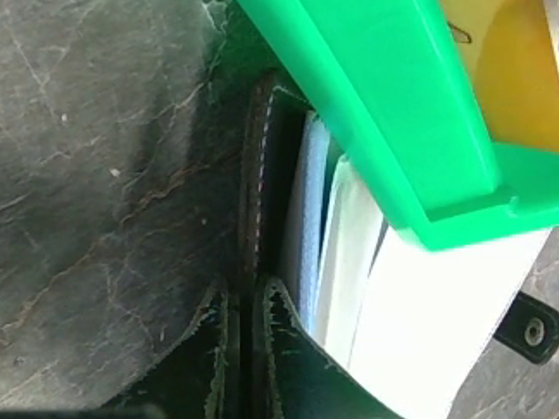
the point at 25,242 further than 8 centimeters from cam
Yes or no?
Yes
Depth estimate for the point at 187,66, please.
13.9 centimeters
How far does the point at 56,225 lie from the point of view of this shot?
12.9 centimeters
